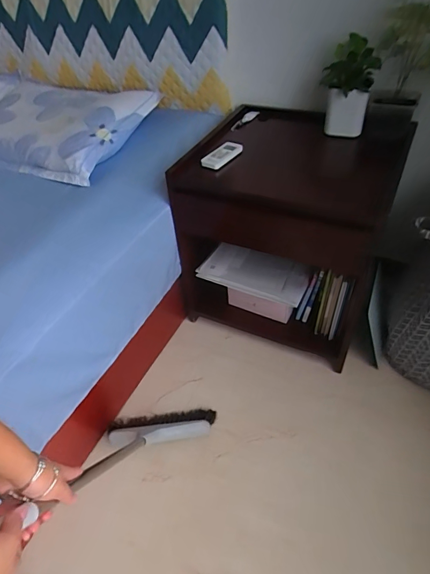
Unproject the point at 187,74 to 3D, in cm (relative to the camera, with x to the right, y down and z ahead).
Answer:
(-9.3, -71.6, 129.8)

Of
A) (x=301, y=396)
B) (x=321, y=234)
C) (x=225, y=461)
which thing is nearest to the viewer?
(x=321, y=234)

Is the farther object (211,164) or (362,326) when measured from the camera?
(362,326)

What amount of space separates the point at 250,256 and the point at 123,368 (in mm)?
524

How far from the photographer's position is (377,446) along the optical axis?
106.2 cm

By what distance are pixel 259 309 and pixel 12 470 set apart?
0.967 m

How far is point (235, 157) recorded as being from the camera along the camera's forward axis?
3.487 feet

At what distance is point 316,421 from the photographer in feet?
3.667

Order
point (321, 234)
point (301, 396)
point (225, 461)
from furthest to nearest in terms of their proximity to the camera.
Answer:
point (301, 396) > point (225, 461) > point (321, 234)

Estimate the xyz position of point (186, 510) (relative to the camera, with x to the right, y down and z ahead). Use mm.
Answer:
(-71, 562, 965)

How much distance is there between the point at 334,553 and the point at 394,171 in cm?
105.8

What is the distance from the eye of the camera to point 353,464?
1.033m

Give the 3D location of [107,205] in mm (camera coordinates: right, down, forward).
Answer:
(-322, -245, 1150)

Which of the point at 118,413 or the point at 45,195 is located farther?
the point at 45,195

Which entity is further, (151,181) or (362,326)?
(362,326)

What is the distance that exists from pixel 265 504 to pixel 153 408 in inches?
16.07

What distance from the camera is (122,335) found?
1.084m

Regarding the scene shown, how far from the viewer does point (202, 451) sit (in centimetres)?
107.1

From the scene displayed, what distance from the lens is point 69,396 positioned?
0.883 metres

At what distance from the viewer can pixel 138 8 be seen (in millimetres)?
1191

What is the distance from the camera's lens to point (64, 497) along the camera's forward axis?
0.498 m

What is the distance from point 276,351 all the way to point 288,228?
18.63 inches

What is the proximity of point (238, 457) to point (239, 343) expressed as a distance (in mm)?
366
